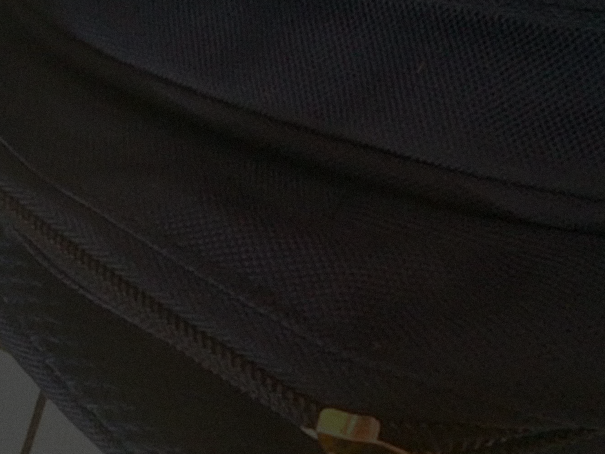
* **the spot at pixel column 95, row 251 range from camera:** 116 mm
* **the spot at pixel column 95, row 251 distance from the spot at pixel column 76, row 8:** 54 mm
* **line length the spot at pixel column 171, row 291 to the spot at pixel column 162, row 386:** 31 mm
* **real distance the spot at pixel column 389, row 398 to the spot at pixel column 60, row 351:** 72 mm
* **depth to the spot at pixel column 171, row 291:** 109 mm
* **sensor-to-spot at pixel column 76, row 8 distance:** 142 mm
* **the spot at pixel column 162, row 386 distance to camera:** 133 mm
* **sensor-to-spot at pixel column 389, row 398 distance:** 97 mm
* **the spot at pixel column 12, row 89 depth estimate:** 138 mm
